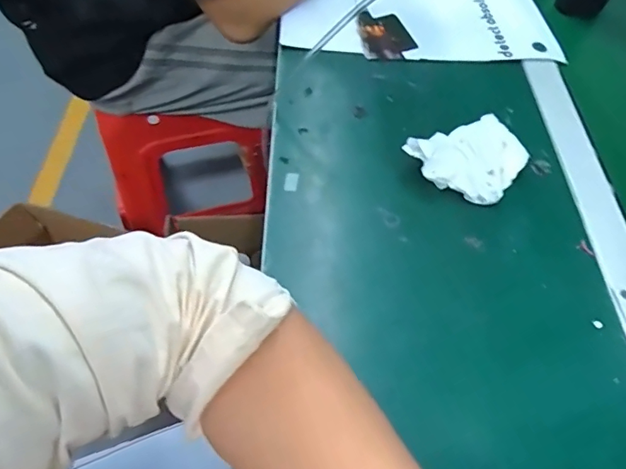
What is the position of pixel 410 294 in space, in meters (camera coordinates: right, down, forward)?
(0.081, 0.049, 0.401)

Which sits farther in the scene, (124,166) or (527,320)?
(124,166)

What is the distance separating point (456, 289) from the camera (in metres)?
0.403

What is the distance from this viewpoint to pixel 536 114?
1.693 feet

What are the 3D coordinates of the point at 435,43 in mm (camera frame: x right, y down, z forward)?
(152, -236, 567)

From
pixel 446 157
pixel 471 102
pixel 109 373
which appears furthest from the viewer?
pixel 471 102

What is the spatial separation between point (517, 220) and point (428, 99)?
169 mm

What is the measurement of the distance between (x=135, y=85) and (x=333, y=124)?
1.252ft

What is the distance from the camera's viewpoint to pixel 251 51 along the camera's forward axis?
704 mm

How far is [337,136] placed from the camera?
481mm

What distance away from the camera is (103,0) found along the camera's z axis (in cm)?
60.1

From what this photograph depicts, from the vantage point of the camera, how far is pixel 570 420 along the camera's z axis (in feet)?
1.196

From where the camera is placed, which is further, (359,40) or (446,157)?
(359,40)

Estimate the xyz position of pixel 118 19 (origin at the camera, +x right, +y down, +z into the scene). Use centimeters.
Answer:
(-26.1, -29.0, 62.8)

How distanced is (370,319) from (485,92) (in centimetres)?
30.8

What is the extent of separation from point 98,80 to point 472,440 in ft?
2.220

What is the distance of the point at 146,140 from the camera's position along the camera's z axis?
2.920 feet

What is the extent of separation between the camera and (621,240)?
1.419 ft

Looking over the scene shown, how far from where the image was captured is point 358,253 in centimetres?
41.1

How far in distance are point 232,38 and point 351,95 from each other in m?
0.193

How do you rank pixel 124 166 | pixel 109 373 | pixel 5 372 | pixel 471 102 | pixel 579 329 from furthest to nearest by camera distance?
1. pixel 124 166
2. pixel 471 102
3. pixel 579 329
4. pixel 109 373
5. pixel 5 372

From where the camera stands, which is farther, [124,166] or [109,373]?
[124,166]

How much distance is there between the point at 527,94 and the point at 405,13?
189 mm
